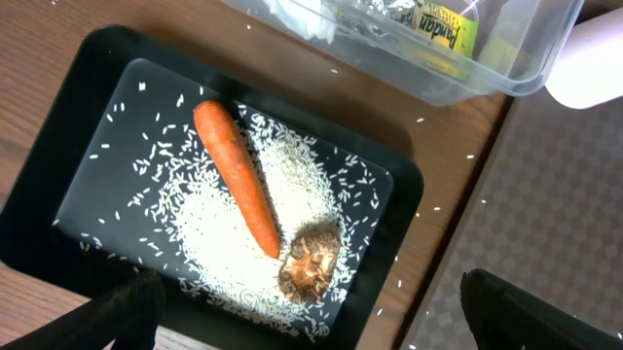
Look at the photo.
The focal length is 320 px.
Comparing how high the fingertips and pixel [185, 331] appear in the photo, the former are higher.
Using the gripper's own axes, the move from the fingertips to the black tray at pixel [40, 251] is 21.1 centimeters left, 8.7 centimeters down and 12.1 centimeters forward.
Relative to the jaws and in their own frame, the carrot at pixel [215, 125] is 7.3 centimeters left, 0.1 centimeters up and 16.0 centimeters forward.
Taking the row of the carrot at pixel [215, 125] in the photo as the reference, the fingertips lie below it.
